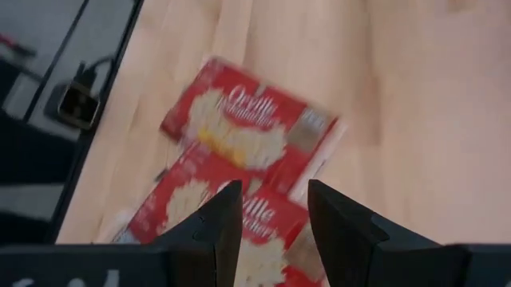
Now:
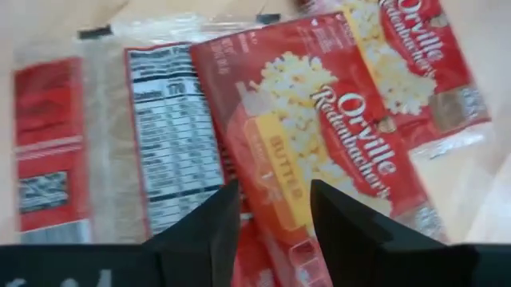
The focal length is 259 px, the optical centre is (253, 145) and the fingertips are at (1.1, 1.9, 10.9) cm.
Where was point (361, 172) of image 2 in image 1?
[251, 231]
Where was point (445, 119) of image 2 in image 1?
[306, 142]
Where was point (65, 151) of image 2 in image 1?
out of view
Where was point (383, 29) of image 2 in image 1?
[231, 121]
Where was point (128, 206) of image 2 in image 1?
out of view
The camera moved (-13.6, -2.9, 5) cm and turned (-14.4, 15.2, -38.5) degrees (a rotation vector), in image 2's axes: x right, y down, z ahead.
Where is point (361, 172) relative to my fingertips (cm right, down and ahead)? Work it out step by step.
In image 1: (251, 231)
Lens distortion: small
Corrected for the turn = (251, 231) rotated by (14.4, -15.2, 38.5) degrees = (153, 128)
Shift in x = 153 - 361 = -208 px
Pixels from centre = 153 - 253 = -100 px
Depth = (focal length * move right - pixels from centre * move ahead) / shift = (259 * (-13.6) - (-100) * 5) / (-208) = (-3522.4 - (-500)) / (-208) = -3022.4 / (-208) = 14.5 cm
Right of the camera = (x - centre x) * depth / focal length = (361 - 253) * 14.5 / 259 = 6.0 cm
Down from the camera = (y - centre y) * depth / focal length = (172 - 145) * 14.5 / 259 = 1.5 cm
From the fingertips = (right, down, depth) - fingertips = (6.0, 1.5, 14.5) - (1.1, 1.9, 10.9) = (4.9, -0.4, 3.6) cm
Between the fingers? no
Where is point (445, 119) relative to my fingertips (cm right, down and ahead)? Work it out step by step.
In image 1: (306, 142)
Lens distortion: small
Corrected for the turn = (306, 142) rotated by (14.4, -15.2, 38.5) degrees = (253, 92)
Shift in x = 253 - 445 = -192 px
Pixels from centre = 253 - 253 = 0 px
Depth = (focal length * move right - pixels from centre * move ahead) / shift = (259 * (-13.6) - 0 * 5) / (-192) = (-3522.4 - 0) / (-192) = -3522.4 / (-192) = 18.3 cm
Right of the camera = (x - centre x) * depth / focal length = (445 - 253) * 18.3 / 259 = 13.6 cm
Down from the camera = (y - centre y) * depth / focal length = (119 - 145) * 18.3 / 259 = -1.8 cm
From the fingertips = (right, down, depth) - fingertips = (13.6, -1.8, 18.3) - (1.1, 1.9, 10.9) = (12.5, -3.7, 7.4) cm
Between the fingers? no
